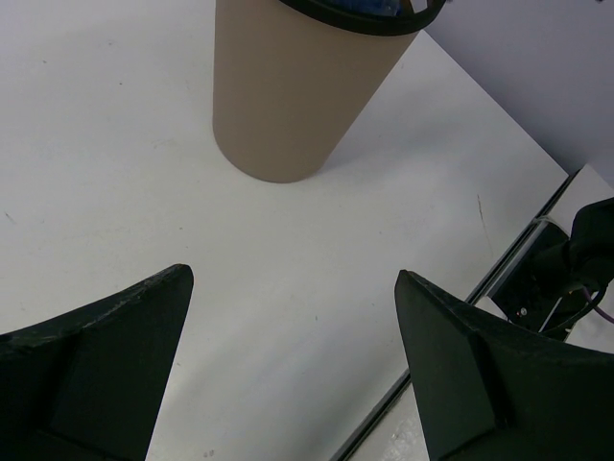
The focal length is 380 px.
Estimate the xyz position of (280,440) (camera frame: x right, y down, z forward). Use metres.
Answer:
(-0.025, 0.195, 0.354)

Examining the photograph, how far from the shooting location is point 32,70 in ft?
1.426

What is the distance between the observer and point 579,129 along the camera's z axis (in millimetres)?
658

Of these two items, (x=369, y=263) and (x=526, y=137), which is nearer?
(x=369, y=263)

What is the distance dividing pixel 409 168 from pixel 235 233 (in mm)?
279

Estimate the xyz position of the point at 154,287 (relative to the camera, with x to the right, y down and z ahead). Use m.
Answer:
(-0.047, 0.017, 0.117)

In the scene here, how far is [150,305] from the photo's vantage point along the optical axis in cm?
11.2

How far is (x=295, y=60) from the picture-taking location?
0.293 metres

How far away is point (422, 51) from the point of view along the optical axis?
686 millimetres

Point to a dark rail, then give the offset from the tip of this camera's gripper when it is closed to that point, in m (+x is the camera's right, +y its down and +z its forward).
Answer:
(499, 279), offset (0.266, 0.044, 0.358)

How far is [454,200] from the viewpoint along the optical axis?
55.3cm

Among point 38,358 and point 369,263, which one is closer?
point 38,358

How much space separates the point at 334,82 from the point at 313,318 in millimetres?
242

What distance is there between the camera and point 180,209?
41.9 cm

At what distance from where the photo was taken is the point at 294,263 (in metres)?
0.434

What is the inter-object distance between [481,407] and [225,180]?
0.410 metres

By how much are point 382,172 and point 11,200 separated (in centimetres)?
43.4

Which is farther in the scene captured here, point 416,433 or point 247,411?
point 416,433
